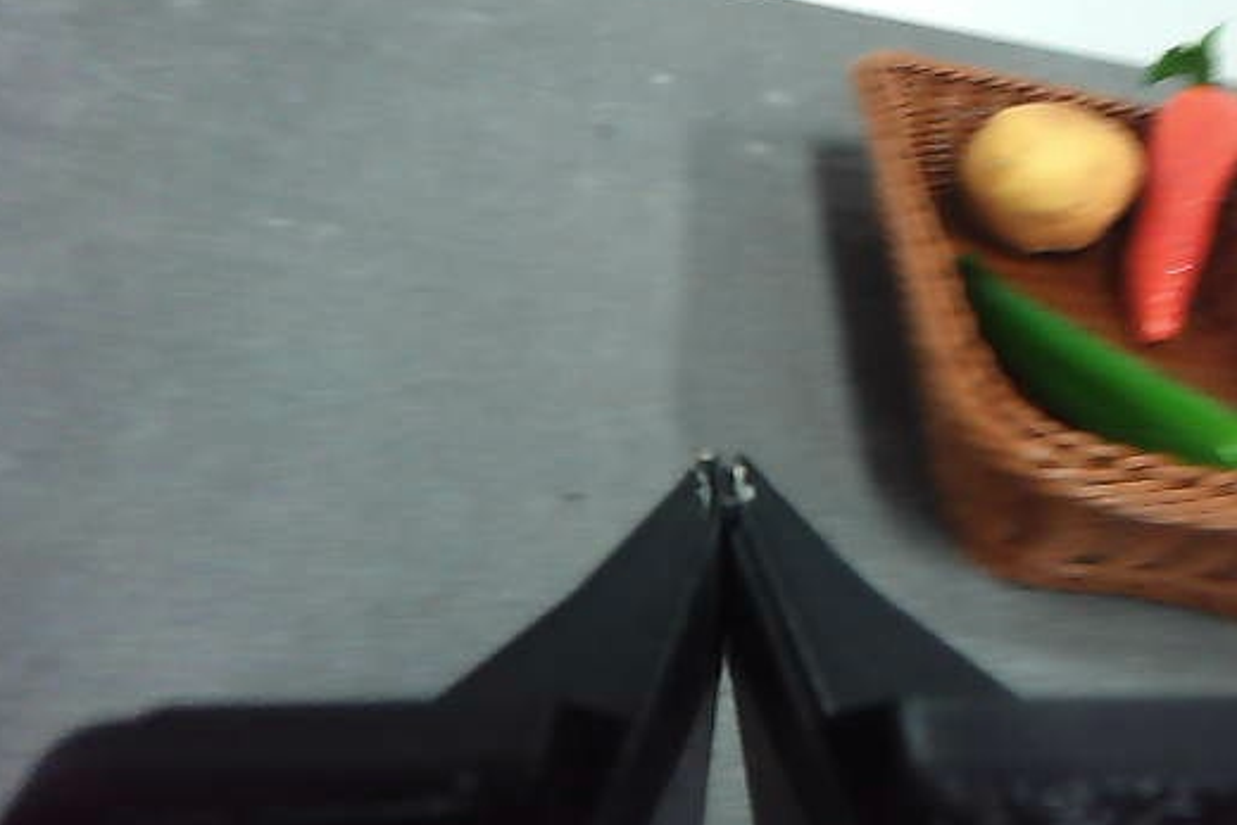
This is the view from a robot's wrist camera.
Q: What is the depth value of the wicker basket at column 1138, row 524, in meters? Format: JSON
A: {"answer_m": 0.275}
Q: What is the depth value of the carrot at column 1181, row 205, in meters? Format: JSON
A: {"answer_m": 0.453}
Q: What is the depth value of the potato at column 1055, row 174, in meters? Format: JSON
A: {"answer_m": 0.436}
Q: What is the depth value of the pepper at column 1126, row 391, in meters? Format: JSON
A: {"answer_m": 0.348}
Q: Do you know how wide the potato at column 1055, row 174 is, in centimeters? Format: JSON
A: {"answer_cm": 7.1}
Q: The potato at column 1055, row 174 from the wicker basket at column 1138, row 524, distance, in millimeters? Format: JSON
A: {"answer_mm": 194}
